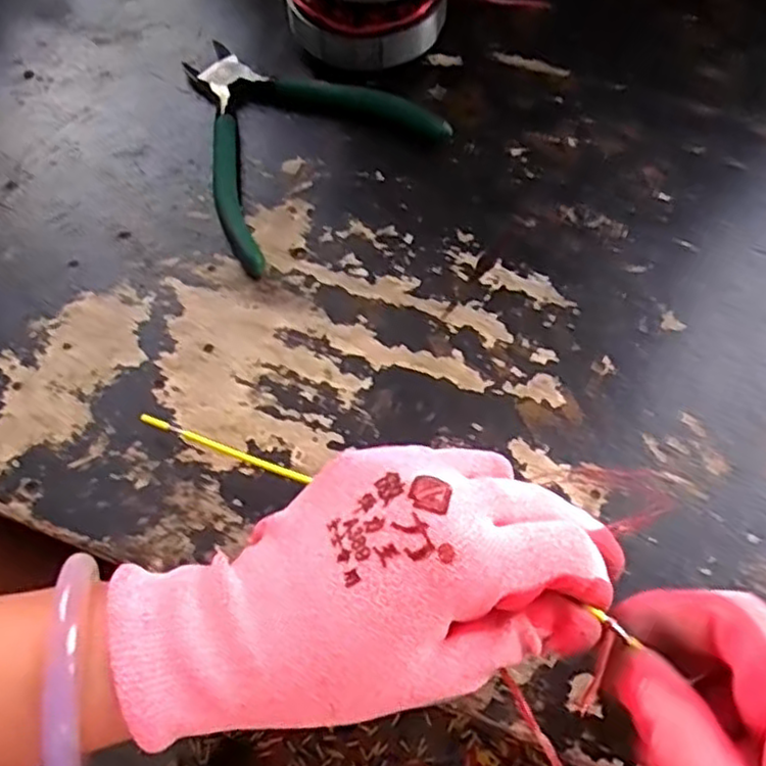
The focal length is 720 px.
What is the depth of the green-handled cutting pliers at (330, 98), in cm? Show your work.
Edge pixels: (245, 272), (448, 122)
True size across the view: about 13.6 cm
Size in the image = sqrt((448 - 245)^2 + (272 - 122)^2) = 252 px
Depth = focal length * true size / size in the image = 720 * 13.6 / 252 = 38.9 cm
